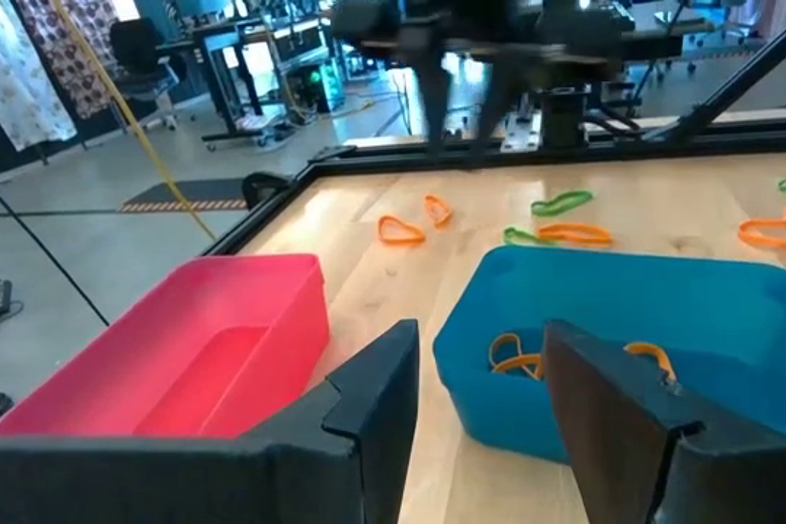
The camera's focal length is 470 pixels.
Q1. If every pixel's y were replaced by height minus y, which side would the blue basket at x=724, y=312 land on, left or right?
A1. right

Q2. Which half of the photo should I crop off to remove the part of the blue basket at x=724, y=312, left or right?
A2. right

